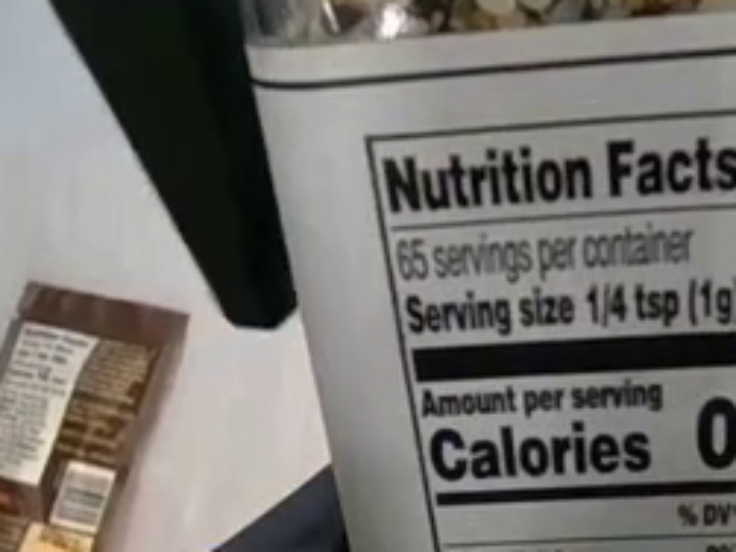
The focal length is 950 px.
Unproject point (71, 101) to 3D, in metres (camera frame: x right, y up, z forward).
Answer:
(-0.130, 0.078, 0.455)

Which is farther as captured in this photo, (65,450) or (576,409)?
(65,450)

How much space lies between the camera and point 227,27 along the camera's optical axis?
0.072 metres

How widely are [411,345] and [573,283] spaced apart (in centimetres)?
1.2

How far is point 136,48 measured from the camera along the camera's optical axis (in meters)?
0.073

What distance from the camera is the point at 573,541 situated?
0.231 ft

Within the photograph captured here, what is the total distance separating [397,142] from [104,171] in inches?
15.49

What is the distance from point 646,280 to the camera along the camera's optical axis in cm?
6.1

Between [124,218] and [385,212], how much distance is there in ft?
1.234

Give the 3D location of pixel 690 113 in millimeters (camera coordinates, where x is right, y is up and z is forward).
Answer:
(20, 10, 56)

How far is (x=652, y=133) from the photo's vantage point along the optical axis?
0.057m

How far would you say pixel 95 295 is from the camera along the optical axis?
1.376ft

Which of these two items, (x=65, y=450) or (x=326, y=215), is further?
(x=65, y=450)

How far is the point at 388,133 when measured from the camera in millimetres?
62

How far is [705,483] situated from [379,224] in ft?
0.098

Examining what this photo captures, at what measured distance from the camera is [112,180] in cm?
43.4

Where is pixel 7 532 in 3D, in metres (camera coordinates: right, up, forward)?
(-0.136, -0.099, 0.390)

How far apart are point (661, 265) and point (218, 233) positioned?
0.118 ft

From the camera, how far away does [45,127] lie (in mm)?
456

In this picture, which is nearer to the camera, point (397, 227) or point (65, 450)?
point (397, 227)
